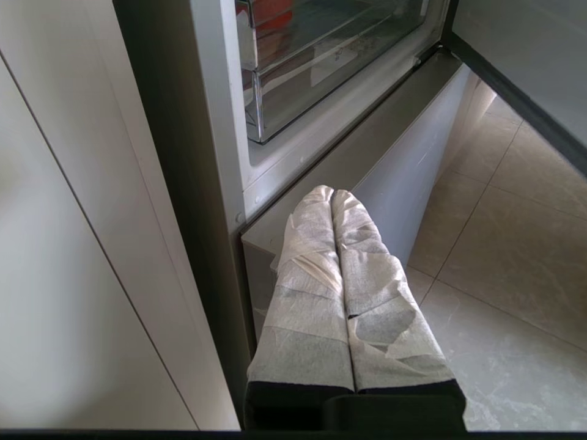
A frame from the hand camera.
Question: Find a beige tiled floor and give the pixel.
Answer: (515,256)

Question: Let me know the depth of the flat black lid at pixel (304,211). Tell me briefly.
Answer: I don't see the flat black lid anywhere in the frame.

